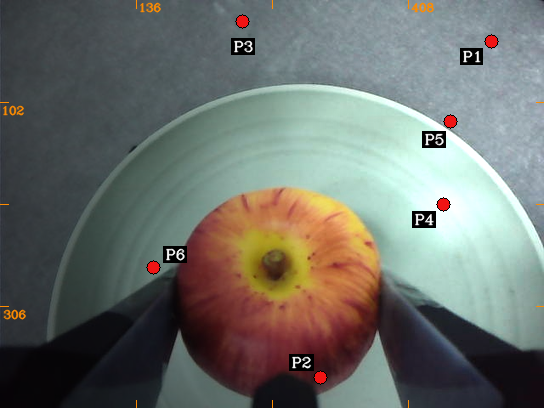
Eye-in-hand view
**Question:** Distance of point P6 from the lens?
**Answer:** Depth: 17.8 cm.

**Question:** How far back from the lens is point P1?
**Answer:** The depth is 19.9 cm.

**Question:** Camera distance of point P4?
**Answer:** I'd estimate 17.2 cm.

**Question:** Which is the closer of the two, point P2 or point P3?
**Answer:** That would be point P2.

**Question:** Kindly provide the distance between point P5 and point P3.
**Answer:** Looks like 12.2 cm.

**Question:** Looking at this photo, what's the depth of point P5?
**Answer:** Estimated at 18.9 cm.

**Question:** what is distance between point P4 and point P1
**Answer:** roughly 9.6 cm

